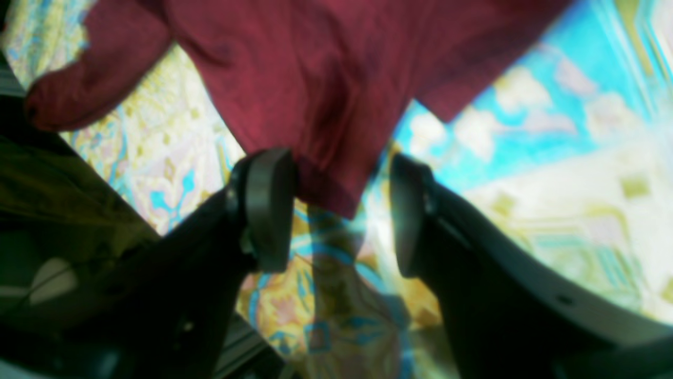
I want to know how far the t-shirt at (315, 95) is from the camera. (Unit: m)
0.133
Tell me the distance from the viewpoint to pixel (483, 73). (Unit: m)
0.102
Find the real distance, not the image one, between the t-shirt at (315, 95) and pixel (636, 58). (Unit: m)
0.111
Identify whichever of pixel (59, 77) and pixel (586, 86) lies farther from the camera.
pixel (59, 77)
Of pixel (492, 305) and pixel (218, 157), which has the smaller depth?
pixel (492, 305)
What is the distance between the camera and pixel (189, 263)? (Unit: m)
0.066
